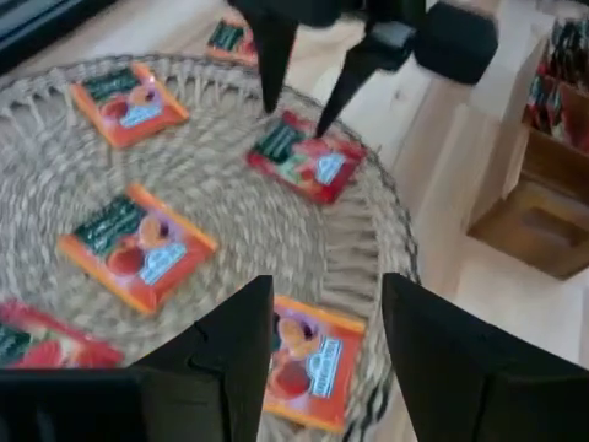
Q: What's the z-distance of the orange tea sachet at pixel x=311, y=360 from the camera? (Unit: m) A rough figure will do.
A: around 0.22 m
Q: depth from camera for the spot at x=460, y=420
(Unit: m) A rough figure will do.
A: around 0.07 m
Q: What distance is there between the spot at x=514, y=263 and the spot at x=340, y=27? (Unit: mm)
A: around 299 mm
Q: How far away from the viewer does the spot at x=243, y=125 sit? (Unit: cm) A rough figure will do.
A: around 32 cm
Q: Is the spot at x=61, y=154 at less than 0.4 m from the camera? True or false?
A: true
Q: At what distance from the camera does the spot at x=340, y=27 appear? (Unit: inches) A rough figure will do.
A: around 17 in
